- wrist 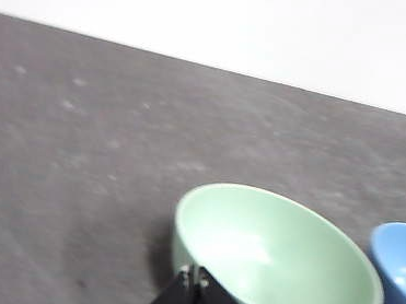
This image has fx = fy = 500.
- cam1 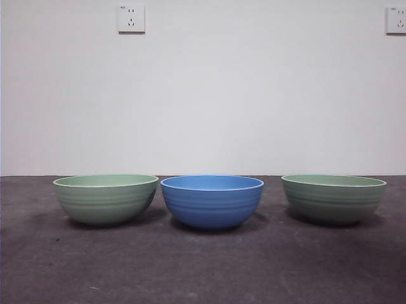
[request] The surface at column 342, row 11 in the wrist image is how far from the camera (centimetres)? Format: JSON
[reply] {"answer_cm": 84}
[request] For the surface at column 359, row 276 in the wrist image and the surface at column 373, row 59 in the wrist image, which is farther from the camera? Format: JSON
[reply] {"answer": "surface at column 373, row 59 in the wrist image"}
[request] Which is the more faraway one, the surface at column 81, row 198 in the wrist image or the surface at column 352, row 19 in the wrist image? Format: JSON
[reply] {"answer": "surface at column 352, row 19 in the wrist image"}
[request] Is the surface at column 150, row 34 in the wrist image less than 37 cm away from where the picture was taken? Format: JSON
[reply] {"answer": false}
